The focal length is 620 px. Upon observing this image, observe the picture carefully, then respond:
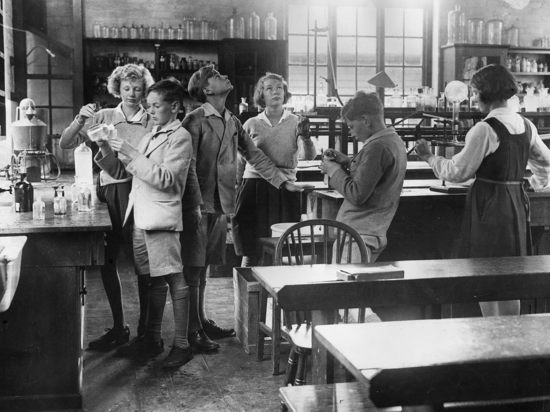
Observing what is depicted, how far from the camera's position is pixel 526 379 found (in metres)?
1.45

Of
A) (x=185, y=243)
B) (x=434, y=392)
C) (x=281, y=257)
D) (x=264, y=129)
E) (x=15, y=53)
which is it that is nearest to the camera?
(x=434, y=392)

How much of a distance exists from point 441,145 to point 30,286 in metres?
2.76

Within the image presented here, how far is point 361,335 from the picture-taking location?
1625mm

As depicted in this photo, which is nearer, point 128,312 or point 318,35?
point 128,312

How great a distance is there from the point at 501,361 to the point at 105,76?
25.4ft

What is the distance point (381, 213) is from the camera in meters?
3.00

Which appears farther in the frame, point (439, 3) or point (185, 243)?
point (439, 3)

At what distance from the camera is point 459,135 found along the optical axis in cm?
504

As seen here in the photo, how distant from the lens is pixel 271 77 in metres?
4.18

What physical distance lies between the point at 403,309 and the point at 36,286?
215 cm

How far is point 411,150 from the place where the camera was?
12.4 ft

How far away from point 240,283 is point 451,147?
5813mm

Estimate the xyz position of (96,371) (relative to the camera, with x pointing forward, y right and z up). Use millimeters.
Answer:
(3100, -891, -828)

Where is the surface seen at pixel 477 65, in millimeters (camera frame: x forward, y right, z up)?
(8867, 2896, 2015)

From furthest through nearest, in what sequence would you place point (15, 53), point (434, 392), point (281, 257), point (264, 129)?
point (15, 53)
point (264, 129)
point (281, 257)
point (434, 392)

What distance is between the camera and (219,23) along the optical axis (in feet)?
28.6

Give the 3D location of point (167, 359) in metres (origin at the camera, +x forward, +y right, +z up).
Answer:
(3.12, -0.54, -0.77)

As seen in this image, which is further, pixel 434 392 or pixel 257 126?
pixel 257 126

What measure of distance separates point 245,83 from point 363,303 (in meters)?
6.72

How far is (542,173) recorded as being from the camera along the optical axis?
3.41 m

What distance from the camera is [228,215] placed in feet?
17.6

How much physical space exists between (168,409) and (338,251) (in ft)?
3.32
